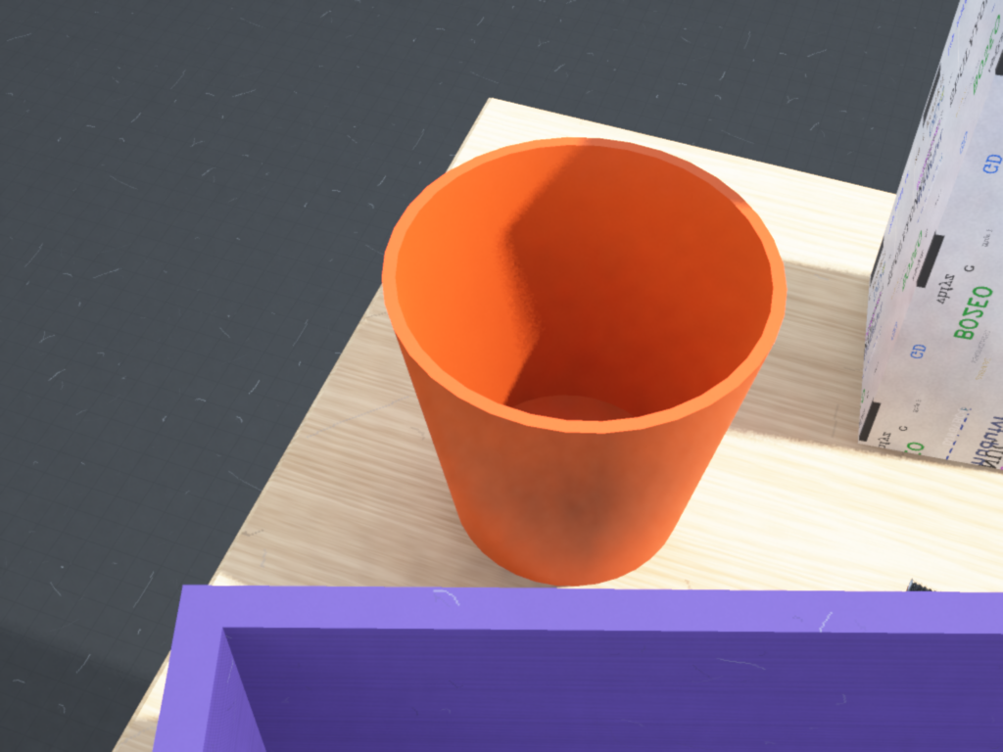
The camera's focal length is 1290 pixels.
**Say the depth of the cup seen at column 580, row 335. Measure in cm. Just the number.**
35.7

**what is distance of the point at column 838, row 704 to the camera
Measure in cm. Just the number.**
27.2

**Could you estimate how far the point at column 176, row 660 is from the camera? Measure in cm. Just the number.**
24.3

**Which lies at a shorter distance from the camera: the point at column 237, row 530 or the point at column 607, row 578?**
point at column 607, row 578

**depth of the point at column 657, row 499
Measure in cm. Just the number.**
30.1

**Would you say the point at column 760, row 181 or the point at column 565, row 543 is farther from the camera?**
point at column 760, row 181

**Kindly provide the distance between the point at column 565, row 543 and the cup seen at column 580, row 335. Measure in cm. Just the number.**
6.8

